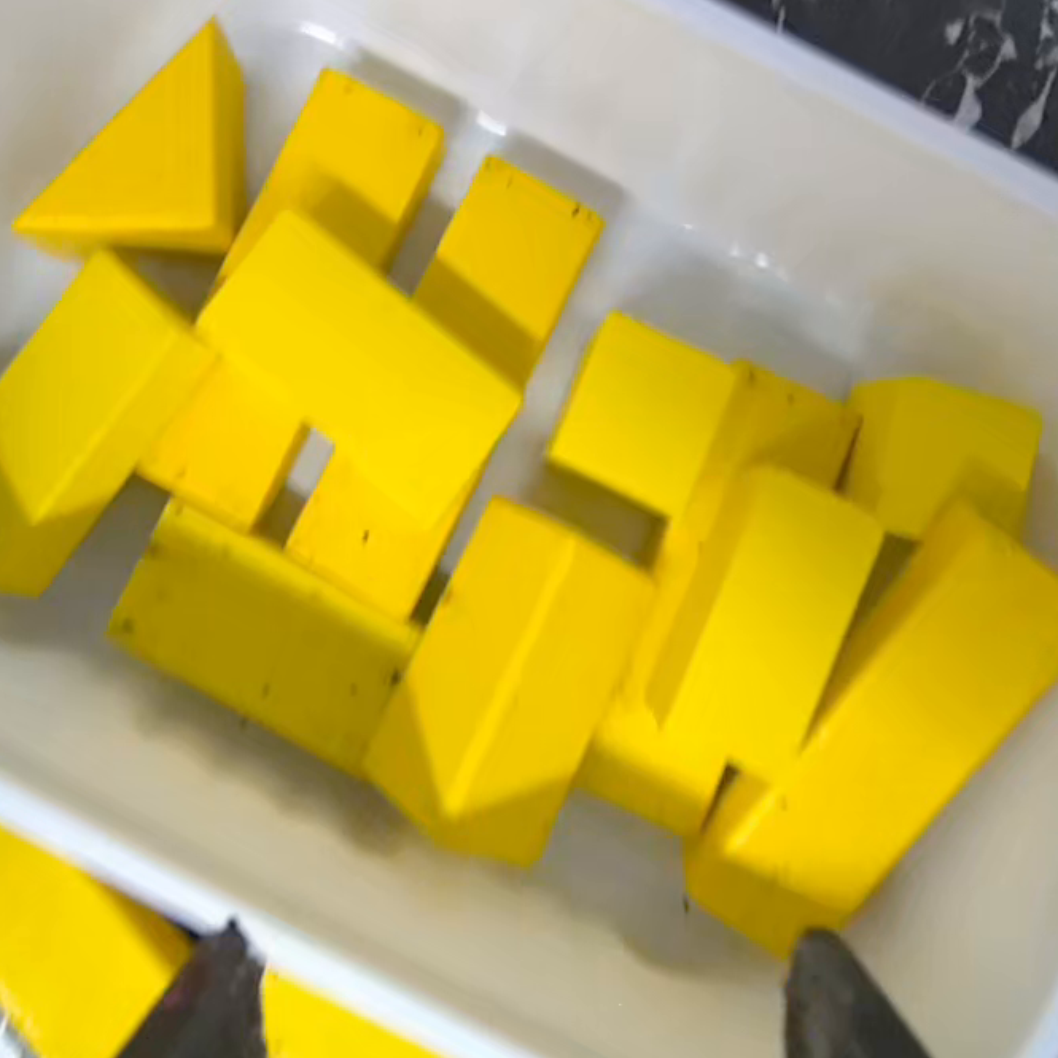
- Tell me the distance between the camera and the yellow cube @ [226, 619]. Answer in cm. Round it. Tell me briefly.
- Approximately 22 cm.
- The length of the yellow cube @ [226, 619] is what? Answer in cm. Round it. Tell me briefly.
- 6 cm or so.
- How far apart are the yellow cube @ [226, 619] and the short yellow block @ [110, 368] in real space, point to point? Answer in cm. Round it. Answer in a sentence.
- I get 5 cm.
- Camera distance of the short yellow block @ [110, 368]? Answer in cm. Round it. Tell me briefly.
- Depth: 21 cm.
